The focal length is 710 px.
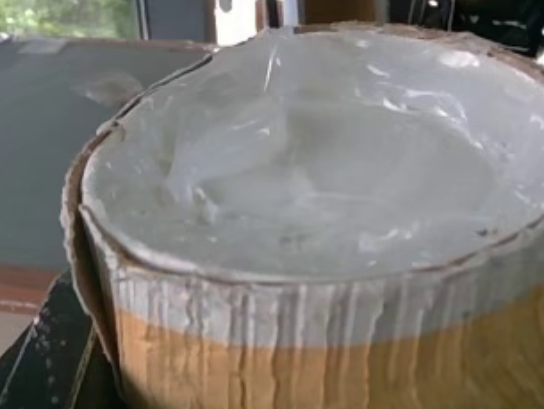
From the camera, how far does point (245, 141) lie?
0.081 meters

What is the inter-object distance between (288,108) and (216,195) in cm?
2.0

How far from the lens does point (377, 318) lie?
5.7cm

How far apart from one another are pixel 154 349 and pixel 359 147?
0.109 ft

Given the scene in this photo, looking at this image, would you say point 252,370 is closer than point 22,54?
Yes

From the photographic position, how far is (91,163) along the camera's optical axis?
74 mm

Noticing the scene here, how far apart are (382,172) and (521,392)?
0.086ft

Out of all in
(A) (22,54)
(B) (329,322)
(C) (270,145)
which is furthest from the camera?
(A) (22,54)

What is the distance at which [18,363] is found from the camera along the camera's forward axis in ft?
0.227

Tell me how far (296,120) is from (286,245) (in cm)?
2.7

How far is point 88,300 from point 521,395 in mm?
42

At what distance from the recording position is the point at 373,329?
0.057m

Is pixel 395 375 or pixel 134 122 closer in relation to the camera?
pixel 395 375

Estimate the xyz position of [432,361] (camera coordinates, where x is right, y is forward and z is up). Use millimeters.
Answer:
(14, 59, -13)

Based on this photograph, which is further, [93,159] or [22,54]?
[22,54]

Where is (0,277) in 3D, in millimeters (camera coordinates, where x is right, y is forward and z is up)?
(-136, 350, -37)

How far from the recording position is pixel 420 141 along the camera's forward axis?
0.080m

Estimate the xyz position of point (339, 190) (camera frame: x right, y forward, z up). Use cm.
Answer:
(0.7, 7.3, 0.1)

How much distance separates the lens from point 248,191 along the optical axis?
7.3cm

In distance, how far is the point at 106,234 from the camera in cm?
6.4

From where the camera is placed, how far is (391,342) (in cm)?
5.8

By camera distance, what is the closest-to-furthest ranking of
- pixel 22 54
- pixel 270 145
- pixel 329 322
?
1. pixel 329 322
2. pixel 270 145
3. pixel 22 54
